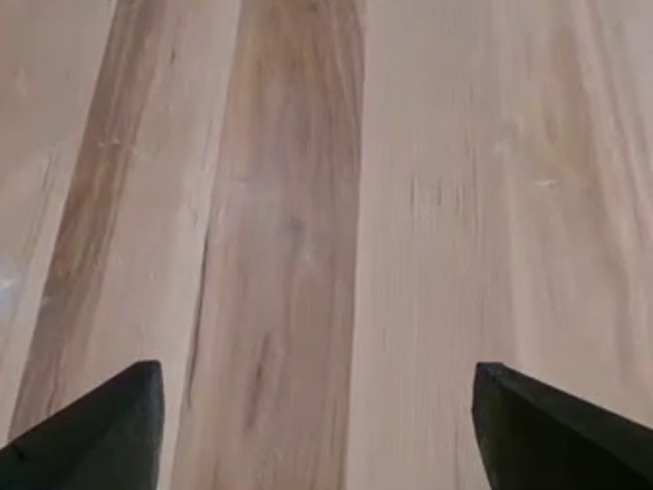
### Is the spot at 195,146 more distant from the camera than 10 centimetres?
yes

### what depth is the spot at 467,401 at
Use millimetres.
I'd estimate 164 millimetres.

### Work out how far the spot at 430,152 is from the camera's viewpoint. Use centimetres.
I'd say 19.8 centimetres.

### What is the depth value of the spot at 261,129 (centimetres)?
That's 19.8 centimetres.

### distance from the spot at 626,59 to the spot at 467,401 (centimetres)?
Straight line: 13.0 centimetres.

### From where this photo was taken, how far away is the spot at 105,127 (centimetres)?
That's 19.5 centimetres.

